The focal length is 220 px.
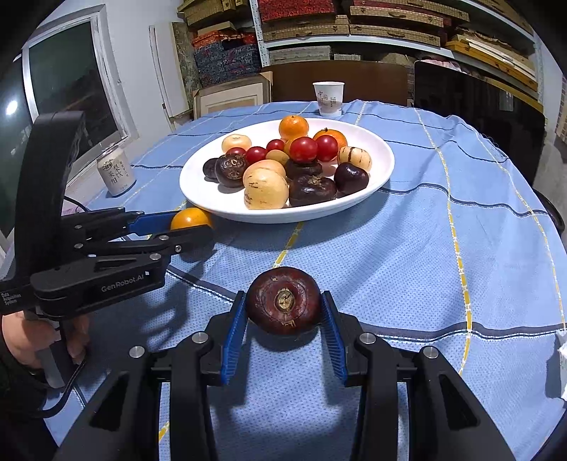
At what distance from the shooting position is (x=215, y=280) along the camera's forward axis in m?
0.169

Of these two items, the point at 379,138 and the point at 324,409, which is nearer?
the point at 324,409

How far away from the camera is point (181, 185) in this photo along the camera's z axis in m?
0.210

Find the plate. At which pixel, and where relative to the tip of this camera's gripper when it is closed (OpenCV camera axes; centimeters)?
(269, 212), offset (-1.2, -5.8, 2.9)

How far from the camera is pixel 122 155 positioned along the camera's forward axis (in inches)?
12.17

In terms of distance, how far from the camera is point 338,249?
17.4cm

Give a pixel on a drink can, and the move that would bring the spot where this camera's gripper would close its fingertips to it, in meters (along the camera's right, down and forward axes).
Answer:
(116, 172), offset (-0.318, -0.168, 0.176)

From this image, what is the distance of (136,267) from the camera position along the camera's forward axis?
3.61 inches

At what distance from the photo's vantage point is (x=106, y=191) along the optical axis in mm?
364

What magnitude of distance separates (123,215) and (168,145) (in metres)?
0.418

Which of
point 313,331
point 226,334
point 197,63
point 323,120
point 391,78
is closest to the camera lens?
point 226,334

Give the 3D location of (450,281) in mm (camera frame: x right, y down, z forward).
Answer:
(129, 30, 132)

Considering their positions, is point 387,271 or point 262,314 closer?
point 262,314

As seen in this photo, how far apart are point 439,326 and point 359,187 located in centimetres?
13.7

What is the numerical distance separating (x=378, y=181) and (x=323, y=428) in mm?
191

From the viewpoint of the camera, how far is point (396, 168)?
0.825ft

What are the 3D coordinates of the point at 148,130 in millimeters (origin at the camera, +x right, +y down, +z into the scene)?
(-936, -763, 1141)

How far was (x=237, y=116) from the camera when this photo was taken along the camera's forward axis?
54.9 centimetres

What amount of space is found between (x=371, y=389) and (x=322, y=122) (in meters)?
0.356
